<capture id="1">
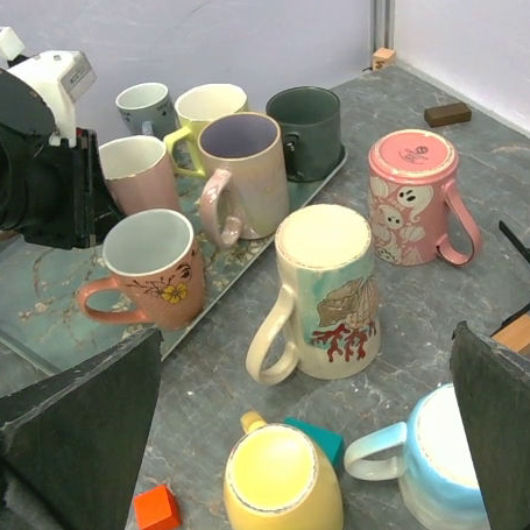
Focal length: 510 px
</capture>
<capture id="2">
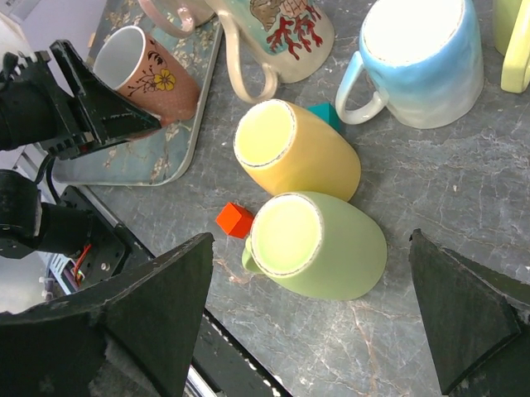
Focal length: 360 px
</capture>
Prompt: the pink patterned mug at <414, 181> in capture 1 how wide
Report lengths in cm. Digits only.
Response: 8.6

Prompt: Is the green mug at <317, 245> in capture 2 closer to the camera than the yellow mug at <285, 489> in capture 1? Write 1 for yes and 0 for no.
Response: 1

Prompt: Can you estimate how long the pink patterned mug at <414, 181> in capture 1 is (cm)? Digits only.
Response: 13.6

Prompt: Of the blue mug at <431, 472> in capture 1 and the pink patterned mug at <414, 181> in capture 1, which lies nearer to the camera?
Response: blue mug

